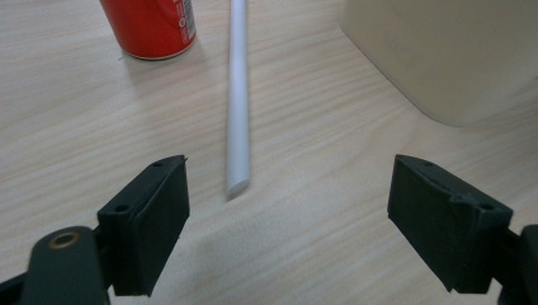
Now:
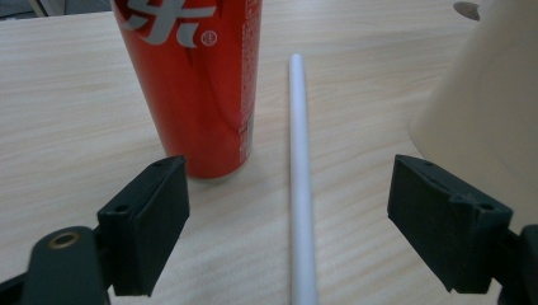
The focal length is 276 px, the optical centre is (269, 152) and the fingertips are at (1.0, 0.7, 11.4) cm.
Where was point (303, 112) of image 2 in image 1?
[243, 8]
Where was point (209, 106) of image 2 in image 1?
out of view
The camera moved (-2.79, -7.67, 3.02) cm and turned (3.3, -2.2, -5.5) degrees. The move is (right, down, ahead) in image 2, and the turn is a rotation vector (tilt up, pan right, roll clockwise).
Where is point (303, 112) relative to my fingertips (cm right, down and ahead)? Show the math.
In image 1: (243, 8)
Lens distortion: small
With the camera's turn undone = (243, 8) rotated by (-3.3, 2.2, 5.5) degrees = (267, 27)
Parallax in y = 27 - 112 = -85 px
Pixels from centre = 27 - 152 = -125 px
Depth = (focal length * move down - pixels from centre * move ahead) / parallax = (276 * (-7.67) - (-125) * 3.02) / (-85) = (-2116.92 - (-377.5)) / (-85) = -1739.42 / (-85) = 20.5 cm
Right of the camera = (x - centre x) * depth / focal length = (303 - 269) * 20.5 / 276 = 2.5 cm
Down from the camera = (y - centre y) * depth / focal length = (112 - 152) * 20.5 / 276 = -3.0 cm
From the fingertips = (right, down, depth) - fingertips = (2.5, -3.0, 20.5) - (1.0, 0.7, 11.4) = (1.5, -3.7, 9.1) cm
Would the fingertips close on that exact spot? no
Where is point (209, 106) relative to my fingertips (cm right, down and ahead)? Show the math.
In image 1: out of view, so can't triangulate
Depth by eye ≈ 12.4 cm
Right of the camera = (x - centre x) * depth / focal length = (209 - 269) * 12.4 / 276 = -2.7 cm
Down from the camera = (y - centre y) * depth / focal length = (106 - 152) * 12.4 / 276 = -2.1 cm
From the fingertips = (right, down, depth) - fingertips = (-2.7, -2.1, 12.4) - (1.0, 0.7, 11.4) = (-3.7, -2.8, 1.0) cm
Would the fingertips close on that exact spot? no
